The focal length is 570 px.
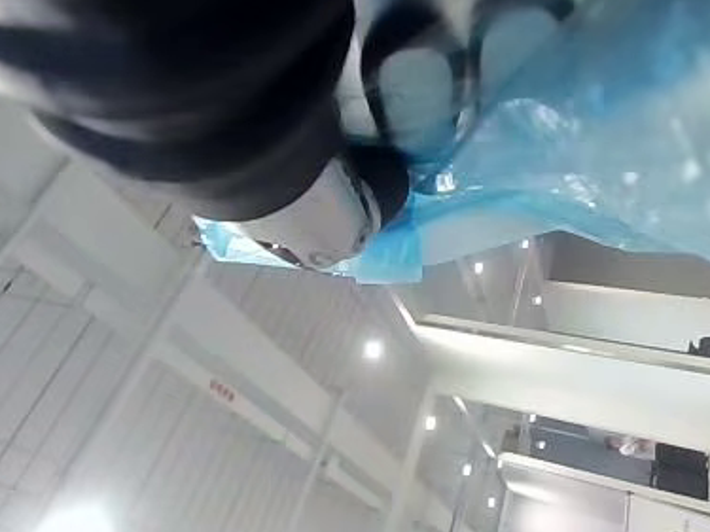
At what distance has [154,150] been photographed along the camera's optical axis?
6.0 centimetres

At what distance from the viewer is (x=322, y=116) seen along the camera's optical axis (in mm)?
68

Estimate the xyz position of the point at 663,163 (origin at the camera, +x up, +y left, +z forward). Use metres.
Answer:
(0.015, -0.046, 0.080)

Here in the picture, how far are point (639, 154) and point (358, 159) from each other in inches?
1.67

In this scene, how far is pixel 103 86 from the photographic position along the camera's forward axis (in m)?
0.05

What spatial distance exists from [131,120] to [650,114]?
2.62 inches

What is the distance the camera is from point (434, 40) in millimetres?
81

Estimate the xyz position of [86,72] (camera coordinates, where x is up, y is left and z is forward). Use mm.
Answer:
(17, 24, 52)

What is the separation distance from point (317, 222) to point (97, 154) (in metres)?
0.03

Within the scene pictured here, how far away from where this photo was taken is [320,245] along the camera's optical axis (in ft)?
0.30

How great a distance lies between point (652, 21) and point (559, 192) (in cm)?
2.9

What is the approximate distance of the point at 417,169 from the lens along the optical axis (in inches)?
3.73

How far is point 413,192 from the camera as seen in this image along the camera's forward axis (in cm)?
9.8

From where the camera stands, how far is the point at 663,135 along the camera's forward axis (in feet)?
0.25

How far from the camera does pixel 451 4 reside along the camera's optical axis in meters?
0.08

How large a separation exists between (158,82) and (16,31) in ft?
0.04

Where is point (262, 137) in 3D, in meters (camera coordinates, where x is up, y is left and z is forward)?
(0.014, 0.010, 0.063)

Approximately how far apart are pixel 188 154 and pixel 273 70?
0.01m
